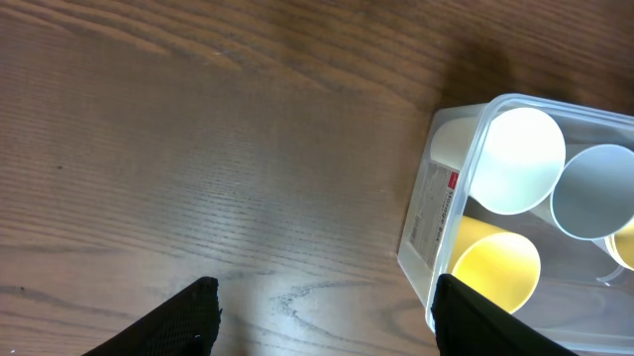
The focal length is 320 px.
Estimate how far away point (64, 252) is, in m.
0.288
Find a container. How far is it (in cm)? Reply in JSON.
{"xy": [578, 310], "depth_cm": 38.2}
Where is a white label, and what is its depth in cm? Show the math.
Position in the image: (441, 176)
Edges: (420, 255), (444, 166)
Span in pixels = √((444 − 420)² + (255 − 166)²) = 92 px
Real span ≈ 7.7 cm
Depth = focal length × real span ÷ span in pixels = 320 × 7.7 ÷ 92 = 26.8 cm
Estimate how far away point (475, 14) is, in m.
0.289
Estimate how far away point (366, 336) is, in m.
0.350
